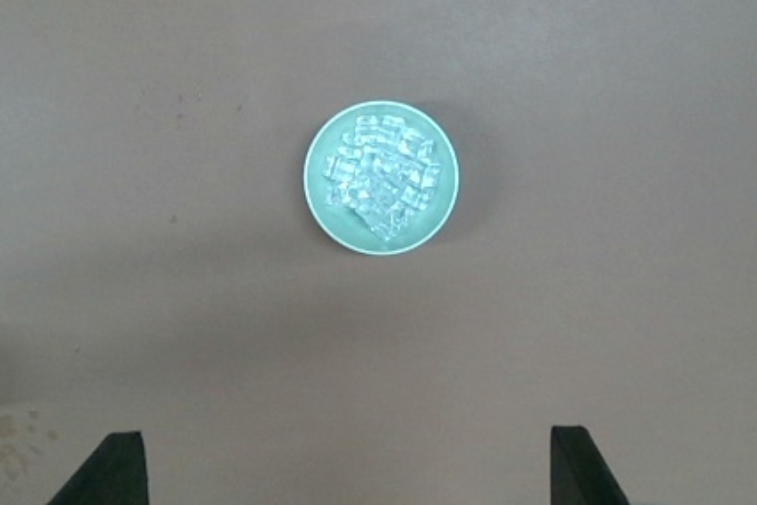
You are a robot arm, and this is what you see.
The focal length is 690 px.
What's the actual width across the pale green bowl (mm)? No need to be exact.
135
